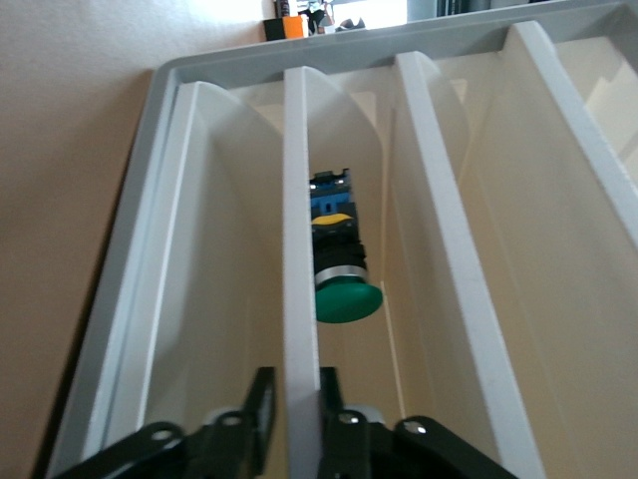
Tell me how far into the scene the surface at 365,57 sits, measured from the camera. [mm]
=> 233mm
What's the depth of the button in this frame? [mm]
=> 180mm
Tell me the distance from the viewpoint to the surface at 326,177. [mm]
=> 216mm
